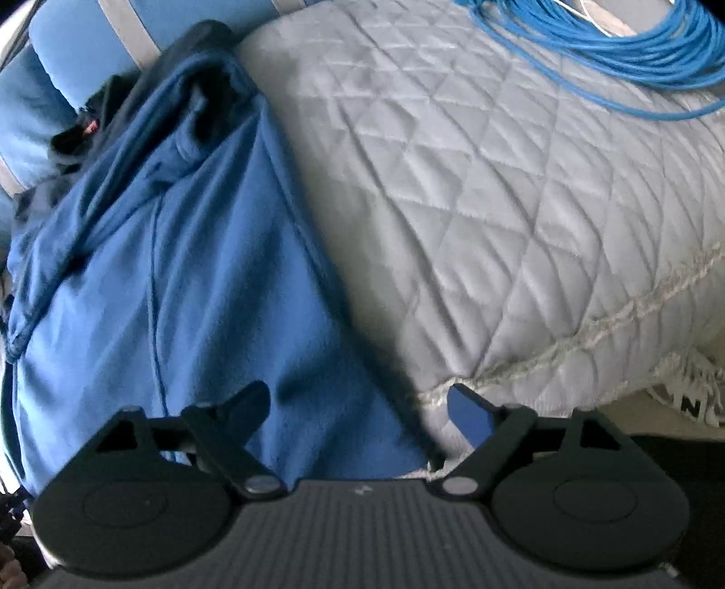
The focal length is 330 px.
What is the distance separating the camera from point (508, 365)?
14.7 cm

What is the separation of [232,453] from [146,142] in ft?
0.98

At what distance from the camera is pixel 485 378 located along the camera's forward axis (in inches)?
5.85

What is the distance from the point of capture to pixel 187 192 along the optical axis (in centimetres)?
21.7

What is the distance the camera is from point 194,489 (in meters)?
0.05

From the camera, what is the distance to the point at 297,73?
26.2cm

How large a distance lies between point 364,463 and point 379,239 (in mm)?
116

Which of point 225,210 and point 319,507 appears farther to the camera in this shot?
point 225,210

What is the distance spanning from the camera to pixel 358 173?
7.84 inches

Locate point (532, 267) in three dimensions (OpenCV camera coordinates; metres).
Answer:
(0.086, -0.021, 0.155)

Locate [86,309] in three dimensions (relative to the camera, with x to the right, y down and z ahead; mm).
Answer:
(-250, 1, 234)

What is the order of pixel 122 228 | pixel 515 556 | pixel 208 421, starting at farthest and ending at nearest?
pixel 122 228
pixel 208 421
pixel 515 556

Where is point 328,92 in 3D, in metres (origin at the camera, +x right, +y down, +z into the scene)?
(-0.027, -0.178, 0.239)

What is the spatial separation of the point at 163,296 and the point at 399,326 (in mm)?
157

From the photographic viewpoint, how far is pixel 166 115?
0.23m

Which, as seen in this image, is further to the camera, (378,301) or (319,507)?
(378,301)

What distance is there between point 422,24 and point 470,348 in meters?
0.32

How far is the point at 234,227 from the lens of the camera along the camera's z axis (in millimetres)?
198

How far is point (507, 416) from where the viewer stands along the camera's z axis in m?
0.09

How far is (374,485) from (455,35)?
13.76 inches

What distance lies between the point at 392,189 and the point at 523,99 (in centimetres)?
12.7

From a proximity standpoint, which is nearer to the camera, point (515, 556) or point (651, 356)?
point (515, 556)

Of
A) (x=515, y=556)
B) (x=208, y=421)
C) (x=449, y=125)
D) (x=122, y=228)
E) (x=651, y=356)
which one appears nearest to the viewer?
(x=515, y=556)
